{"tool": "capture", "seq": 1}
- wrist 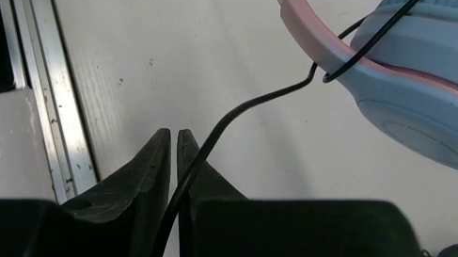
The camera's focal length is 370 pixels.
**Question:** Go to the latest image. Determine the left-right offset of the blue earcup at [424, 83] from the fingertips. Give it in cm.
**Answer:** 9.3 centimeters to the right.

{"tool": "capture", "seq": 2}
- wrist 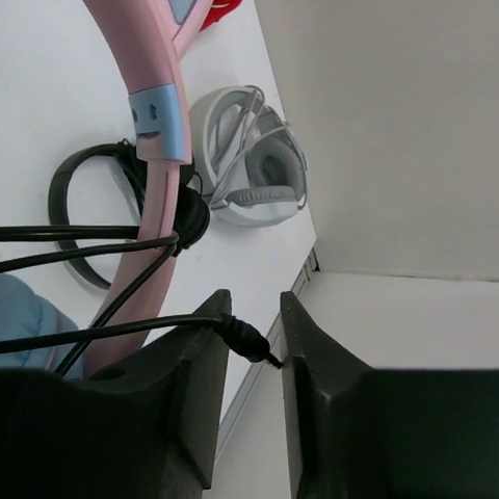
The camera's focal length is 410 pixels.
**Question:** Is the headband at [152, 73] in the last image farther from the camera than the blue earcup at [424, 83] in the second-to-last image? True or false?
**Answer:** False.

